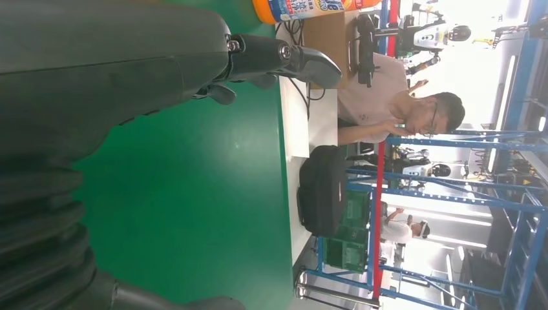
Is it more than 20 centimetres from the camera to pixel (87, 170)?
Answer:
yes
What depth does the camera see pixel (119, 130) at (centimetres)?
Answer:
Its depth is about 30.6 centimetres.
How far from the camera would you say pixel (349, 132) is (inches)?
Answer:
The depth is 52.2 inches.
